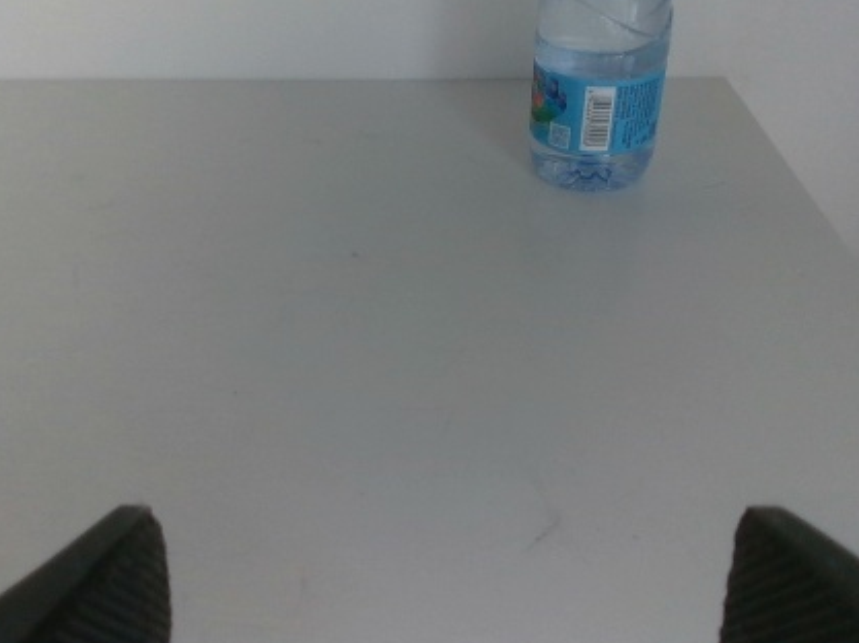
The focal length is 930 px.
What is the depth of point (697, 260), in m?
0.443
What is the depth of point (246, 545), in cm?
30.1
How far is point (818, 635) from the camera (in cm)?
9.5
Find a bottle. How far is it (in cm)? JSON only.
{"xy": [604, 1], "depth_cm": 42.5}
